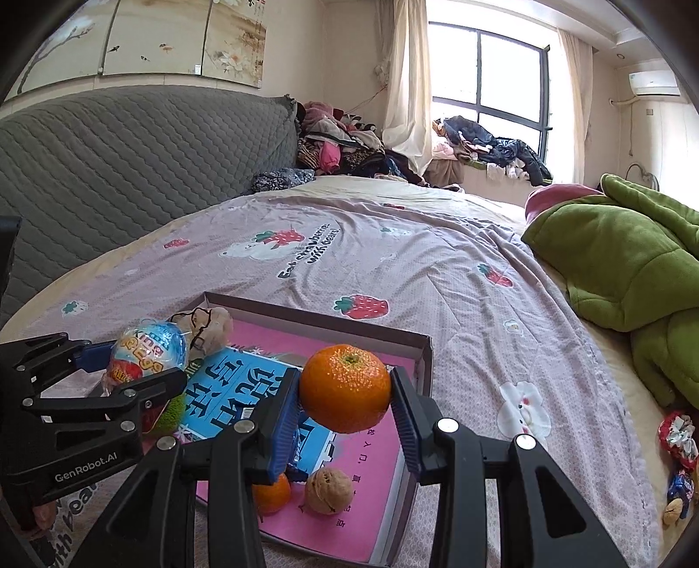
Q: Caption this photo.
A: A robot gripper holds an orange citrus fruit above a shallow box on a bed.
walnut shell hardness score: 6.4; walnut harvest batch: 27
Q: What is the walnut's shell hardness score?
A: The walnut's shell hardness score is 6.4.
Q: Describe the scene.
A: Black gripper jaws hold an orange fruit over a shallow box with a pink base, which sits on a bed with a strawberry-patterned cover. Another gripper is at the left, holding a round, colorful wrapped item. Behind them are piles of clothes, a bright window with pale curtains and a grey quilted headboard.
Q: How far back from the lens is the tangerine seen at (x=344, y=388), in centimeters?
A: 10.1 cm
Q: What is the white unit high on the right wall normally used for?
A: Cooling or heating the room
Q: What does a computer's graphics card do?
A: It processes and renders images for display on a screen.
